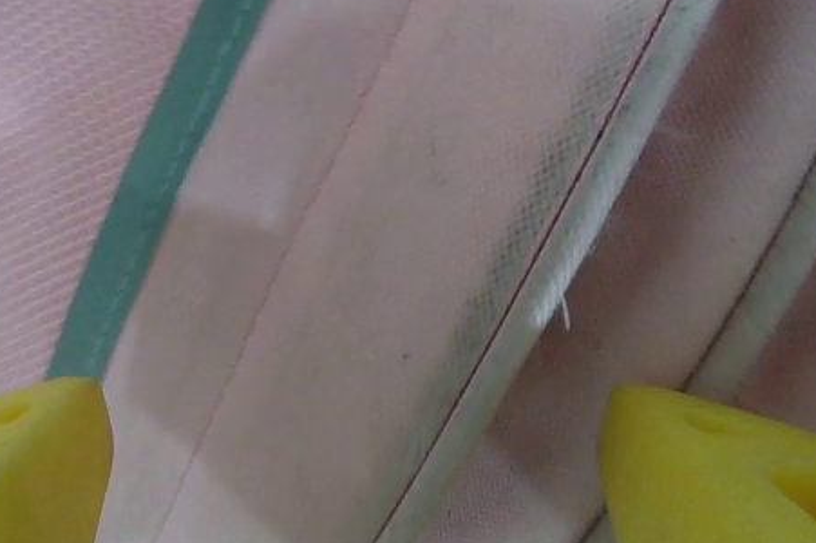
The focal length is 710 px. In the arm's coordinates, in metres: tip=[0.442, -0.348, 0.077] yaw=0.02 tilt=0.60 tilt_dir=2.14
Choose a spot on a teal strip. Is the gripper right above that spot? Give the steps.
Teal strip: at (207, 76)
Going straight down, the gripper lands at: (361, 415)
Offset right in the picture ≈ -0.024 m
Offset up in the picture ≈ 0.047 m
Picture right, in the arm's axes = (cos(yaw), sin(yaw)) = (cos(0.02), sin(0.02)) = (1.000, 0.020)
Picture up, in the arm's axes = (-sin(yaw), cos(yaw)) = (-0.020, 1.000)
Move = offset right × picture right + offset up × picture up = -0.024 × (1.000, 0.020) + 0.047 × (-0.020, 1.000) = (-0.025, 0.047) m
Target = tip + move = (0.442, -0.348) + (-0.025, 0.047) = (0.417, -0.301) m
Distance to move = √((-0.025)² + 0.047²) = 0.053 m
Lined up (within 0.02 m)? 0.053 ≥ 0.02, so no
